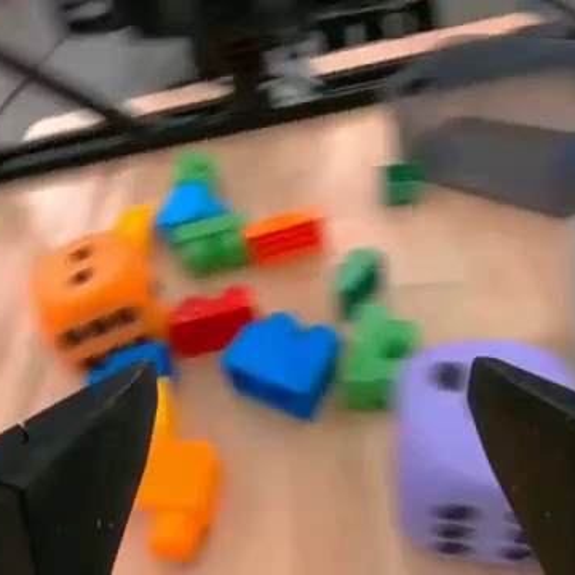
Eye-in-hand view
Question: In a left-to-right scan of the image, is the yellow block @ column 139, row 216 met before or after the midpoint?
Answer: before

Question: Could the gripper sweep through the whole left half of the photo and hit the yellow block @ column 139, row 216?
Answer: yes

